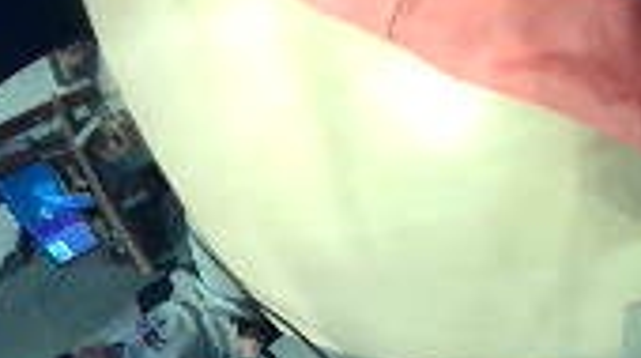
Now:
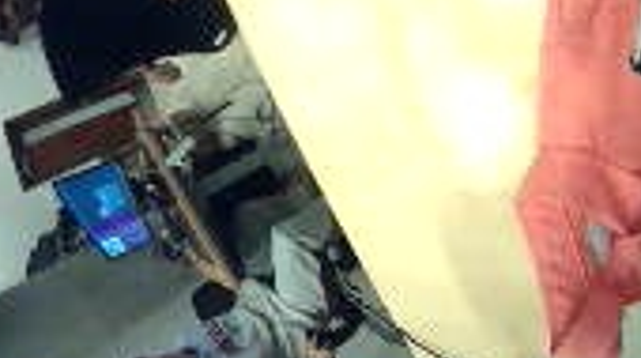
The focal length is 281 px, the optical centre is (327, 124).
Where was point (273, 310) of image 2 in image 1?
[197, 298]
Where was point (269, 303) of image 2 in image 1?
[194, 291]
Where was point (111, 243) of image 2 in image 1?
[57, 247]
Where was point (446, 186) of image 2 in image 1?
[154, 23]
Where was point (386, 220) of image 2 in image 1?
[151, 106]
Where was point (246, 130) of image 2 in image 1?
hidden
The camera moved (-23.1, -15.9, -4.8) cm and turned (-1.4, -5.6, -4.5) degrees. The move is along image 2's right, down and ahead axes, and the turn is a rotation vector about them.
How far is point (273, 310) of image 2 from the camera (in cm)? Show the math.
Same point in image 1: (197, 298)
Lens distortion: too large to triangulate
Depth ≈ 102.0 cm
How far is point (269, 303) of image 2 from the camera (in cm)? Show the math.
Same point in image 1: (194, 291)
Lens distortion: too large to triangulate
Depth ≈ 104.4 cm
